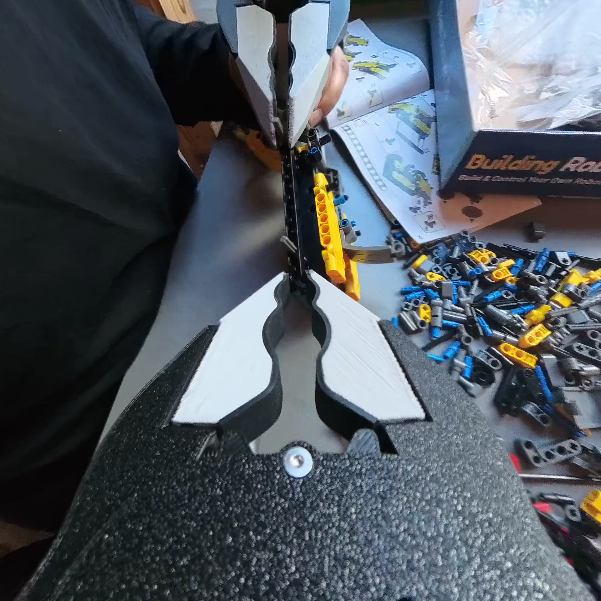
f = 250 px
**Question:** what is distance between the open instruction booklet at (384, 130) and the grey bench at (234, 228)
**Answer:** Approximately 189 mm.

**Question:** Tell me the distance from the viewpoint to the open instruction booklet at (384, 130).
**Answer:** 267 mm, roughly.

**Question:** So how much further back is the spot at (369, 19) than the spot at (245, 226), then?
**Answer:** My estimate is 106 mm.

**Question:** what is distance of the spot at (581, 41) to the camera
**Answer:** Depth: 250 mm.

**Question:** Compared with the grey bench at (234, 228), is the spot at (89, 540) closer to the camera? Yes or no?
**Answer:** yes

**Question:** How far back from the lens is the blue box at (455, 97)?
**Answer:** I'd say 219 mm.

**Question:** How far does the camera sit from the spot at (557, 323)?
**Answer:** I'd estimate 180 mm.

